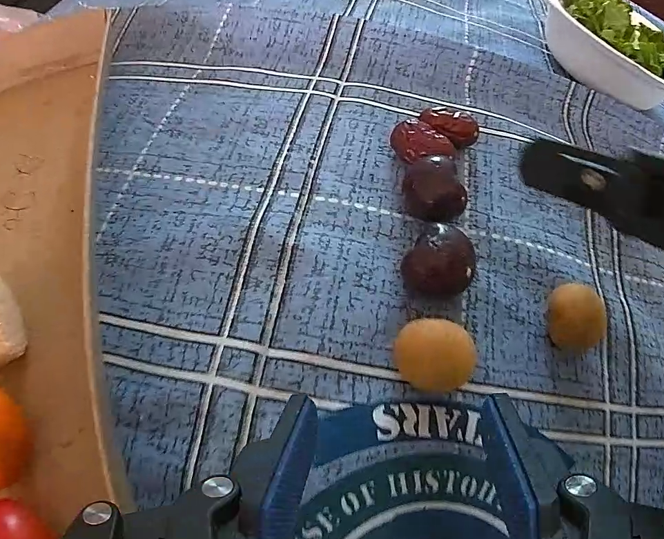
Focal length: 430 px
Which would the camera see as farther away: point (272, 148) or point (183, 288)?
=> point (272, 148)
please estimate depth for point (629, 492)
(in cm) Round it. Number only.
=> 12
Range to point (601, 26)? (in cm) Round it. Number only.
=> 23
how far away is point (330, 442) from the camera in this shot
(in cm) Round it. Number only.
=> 13
